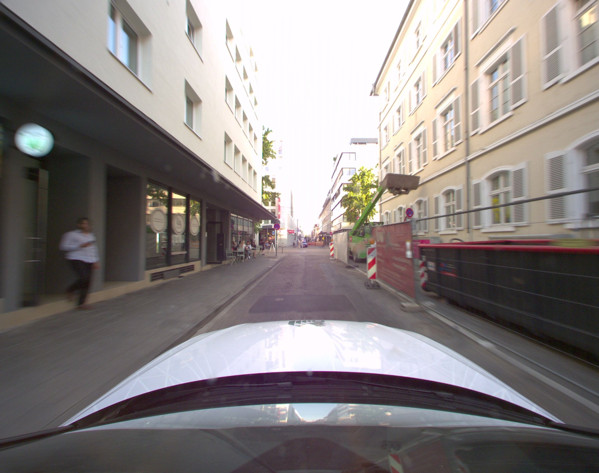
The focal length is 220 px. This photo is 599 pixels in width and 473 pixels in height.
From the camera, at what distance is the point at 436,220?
12010mm

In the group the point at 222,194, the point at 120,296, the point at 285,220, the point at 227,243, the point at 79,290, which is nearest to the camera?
the point at 79,290

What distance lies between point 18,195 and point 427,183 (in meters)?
15.2

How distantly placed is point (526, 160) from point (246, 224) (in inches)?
678

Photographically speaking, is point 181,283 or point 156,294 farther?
point 181,283

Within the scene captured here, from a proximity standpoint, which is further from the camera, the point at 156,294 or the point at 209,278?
the point at 209,278

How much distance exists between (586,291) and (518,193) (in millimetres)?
6361

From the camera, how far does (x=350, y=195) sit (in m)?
37.3

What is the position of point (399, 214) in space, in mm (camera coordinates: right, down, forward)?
(7267, -1568, 16986)

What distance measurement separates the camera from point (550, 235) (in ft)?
7.39

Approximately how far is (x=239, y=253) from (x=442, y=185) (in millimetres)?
11570

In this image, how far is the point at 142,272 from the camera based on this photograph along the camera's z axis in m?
6.33

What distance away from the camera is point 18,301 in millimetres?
3587

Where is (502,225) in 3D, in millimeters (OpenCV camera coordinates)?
(7261, -357, 8169)

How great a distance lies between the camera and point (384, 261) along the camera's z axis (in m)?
7.15

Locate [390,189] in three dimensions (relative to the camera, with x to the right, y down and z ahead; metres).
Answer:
(5.11, -2.65, 13.22)

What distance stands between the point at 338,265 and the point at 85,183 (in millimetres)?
11160

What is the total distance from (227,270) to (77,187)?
6.40 meters

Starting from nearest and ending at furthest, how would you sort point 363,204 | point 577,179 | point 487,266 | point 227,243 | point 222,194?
point 487,266
point 577,179
point 222,194
point 227,243
point 363,204

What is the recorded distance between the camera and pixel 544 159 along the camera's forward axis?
6.49 m

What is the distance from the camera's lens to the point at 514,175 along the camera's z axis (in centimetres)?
747

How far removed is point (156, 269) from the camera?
22.7ft
